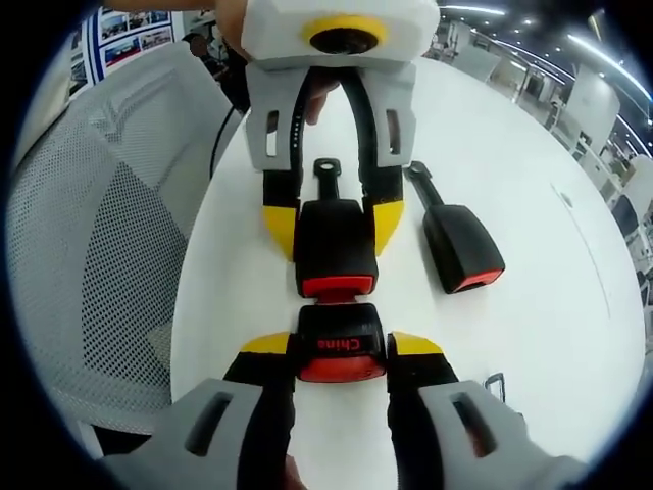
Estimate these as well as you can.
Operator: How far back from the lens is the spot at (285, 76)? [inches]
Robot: 3.1 inches
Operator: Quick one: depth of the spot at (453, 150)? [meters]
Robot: 0.255 meters
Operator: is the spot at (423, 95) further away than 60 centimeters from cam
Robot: no
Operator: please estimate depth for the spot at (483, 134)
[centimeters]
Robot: 29.2 centimeters
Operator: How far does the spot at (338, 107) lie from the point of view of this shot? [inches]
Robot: 12.4 inches
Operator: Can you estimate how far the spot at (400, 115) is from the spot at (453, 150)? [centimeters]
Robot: 21.9 centimeters
